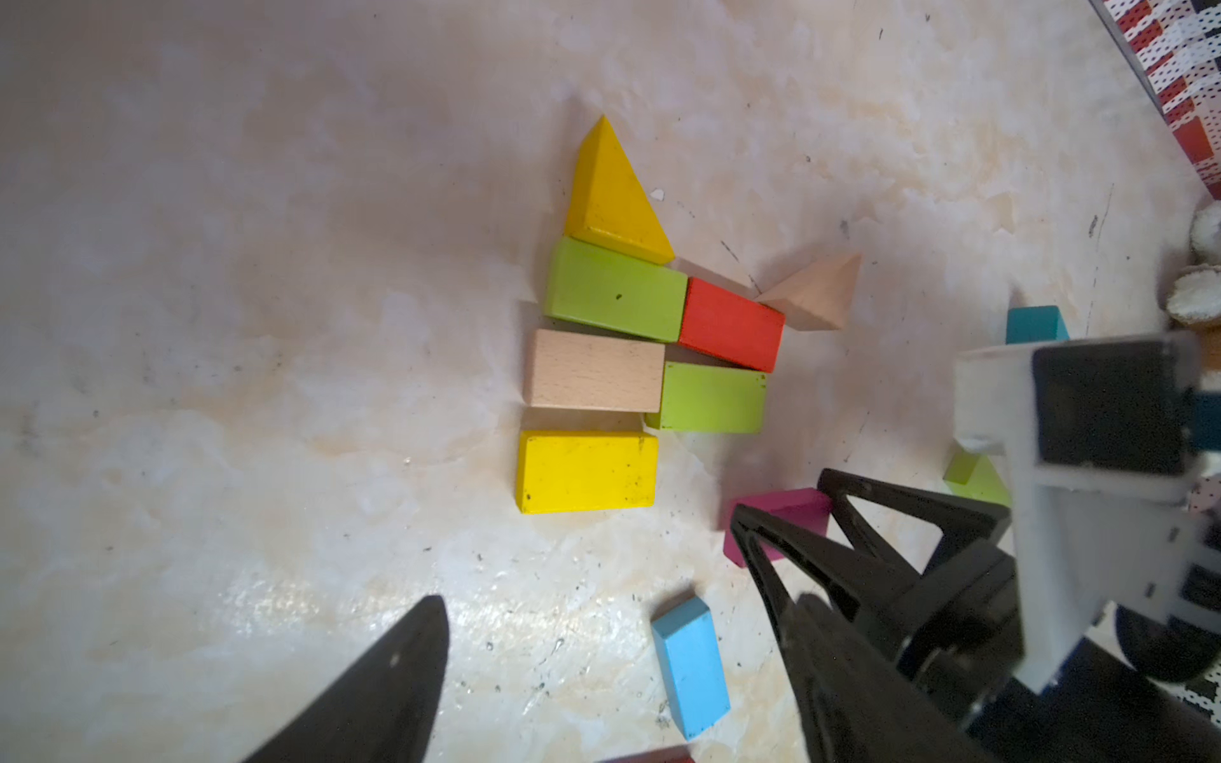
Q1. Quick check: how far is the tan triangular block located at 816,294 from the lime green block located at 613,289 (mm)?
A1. 102 mm

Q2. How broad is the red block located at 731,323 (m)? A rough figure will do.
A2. 0.03 m

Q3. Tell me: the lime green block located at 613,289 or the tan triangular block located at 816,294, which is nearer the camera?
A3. The lime green block

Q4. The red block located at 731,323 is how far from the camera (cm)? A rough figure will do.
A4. 21 cm

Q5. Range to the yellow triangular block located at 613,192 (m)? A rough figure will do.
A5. 0.16 m

